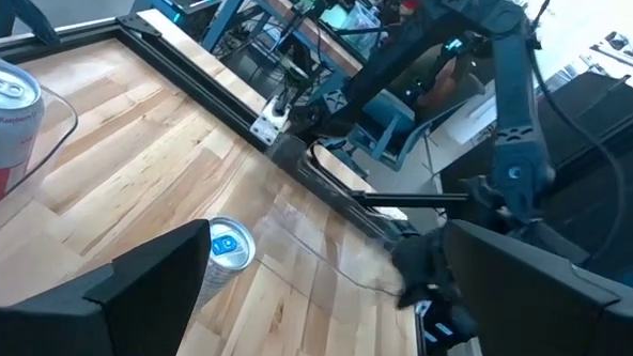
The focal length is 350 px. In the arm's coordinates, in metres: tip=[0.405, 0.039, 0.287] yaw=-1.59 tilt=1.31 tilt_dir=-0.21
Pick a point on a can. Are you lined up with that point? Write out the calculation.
Can: at (0, 103)
Going straight down, the gripper lands: below the image
Offset right in the image ≈ -0.171 m
Offset up in the image ≈ 0.160 m
Image right, in the arm's axes = (cos(yaw), sin(yaw)) = (cos(-1.59), sin(-1.59)) = (-0.019, -1.000)
Image up, in the arm's axes = (-sin(yaw), cos(yaw)) = (1.000, -0.019)
Move = offset right * image right + offset up * image up = -0.171 * (-0.019, -1.000) + 0.160 * (1.000, -0.019) = (0.163, 0.168) m
Target = tip + move = (0.405, 0.039) + (0.163, 0.168) = (0.568, 0.207) m
Distance to move = sqrt(0.163^2 + 0.168^2) = 0.234 m
Lined up (within 0.02 m)? 0.234 >= 0.02, so no
